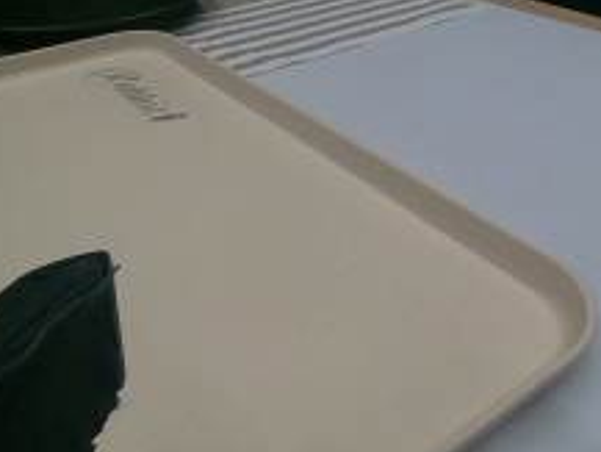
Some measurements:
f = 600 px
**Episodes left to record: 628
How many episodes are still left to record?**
There are 628 episodes left to record.

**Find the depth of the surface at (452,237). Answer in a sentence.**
The estimated depth of the surface at (452,237) from the camera is 9 inches.

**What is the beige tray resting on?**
A pale, white or bluish surface

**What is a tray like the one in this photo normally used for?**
It is normally used for carrying or serving food and drinks.

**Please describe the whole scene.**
A large beige tray with a raised rim and some dark cursive writing near one corner fills most of the view. It rests on a pale surface, with grey and white stripes behind it and a dark object at the top left. Another dark shape, probably part of the gripper, shows at the lower left.

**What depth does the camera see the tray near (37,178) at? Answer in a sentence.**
Along the camera's viewing axis, the tray near (37,178) is 12 inches out.

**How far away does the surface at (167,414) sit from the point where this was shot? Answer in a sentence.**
The estimated depth of the surface at (167,414) from the camera is 7 inches.

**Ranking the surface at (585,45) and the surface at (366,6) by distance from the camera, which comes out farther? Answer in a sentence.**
Of the two, the surface at (585,45) and the surface at (366,6), the farther is the surface at (366,6).

